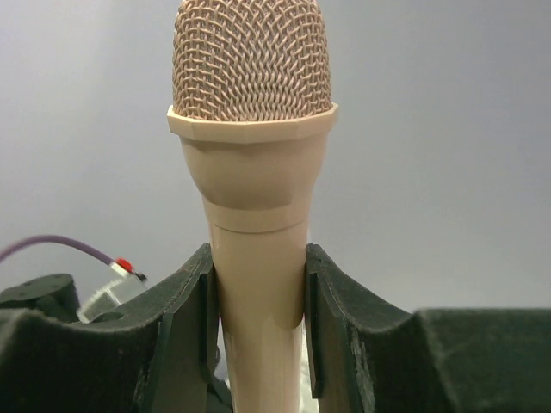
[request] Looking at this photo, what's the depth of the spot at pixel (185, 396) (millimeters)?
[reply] About 86 millimeters
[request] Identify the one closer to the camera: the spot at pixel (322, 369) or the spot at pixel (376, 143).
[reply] The spot at pixel (322, 369)
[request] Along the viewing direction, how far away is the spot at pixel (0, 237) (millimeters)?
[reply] About 577 millimeters
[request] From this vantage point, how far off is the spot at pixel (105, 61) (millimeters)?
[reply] About 533 millimeters
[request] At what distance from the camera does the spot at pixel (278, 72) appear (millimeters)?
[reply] About 82 millimeters
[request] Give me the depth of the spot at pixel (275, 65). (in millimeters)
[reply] About 81 millimeters
